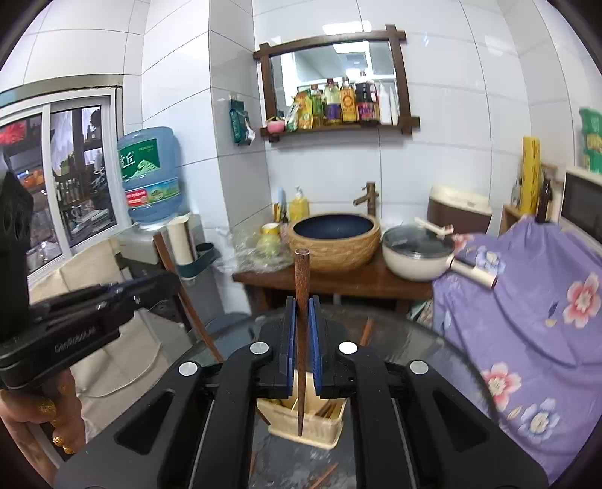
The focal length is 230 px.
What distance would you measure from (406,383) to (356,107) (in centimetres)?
103.9

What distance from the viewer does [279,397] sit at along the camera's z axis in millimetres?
67

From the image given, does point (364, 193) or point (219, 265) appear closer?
point (219, 265)

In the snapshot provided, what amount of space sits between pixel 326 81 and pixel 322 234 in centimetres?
76.3

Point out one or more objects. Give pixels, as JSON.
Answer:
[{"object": "purple flowered cloth", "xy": [527, 301]}, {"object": "round glass table", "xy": [433, 354]}]

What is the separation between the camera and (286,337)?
0.084m

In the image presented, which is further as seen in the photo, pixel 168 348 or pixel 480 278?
pixel 168 348

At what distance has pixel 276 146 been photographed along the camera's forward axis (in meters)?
1.142

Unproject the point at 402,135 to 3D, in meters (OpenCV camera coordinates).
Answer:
(0.475, -0.498, 0.921)

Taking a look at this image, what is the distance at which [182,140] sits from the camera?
2.751 ft

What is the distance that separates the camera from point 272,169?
1.199 metres

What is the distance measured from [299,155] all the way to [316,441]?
1.145 meters

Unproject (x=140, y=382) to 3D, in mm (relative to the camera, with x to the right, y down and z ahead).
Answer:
(-874, 767, 866)

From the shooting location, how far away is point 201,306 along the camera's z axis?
39.13 inches

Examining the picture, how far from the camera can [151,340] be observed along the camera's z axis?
0.999m

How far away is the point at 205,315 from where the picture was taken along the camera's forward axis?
1018mm

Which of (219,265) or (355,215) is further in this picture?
(355,215)

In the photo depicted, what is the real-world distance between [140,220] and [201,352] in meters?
0.631
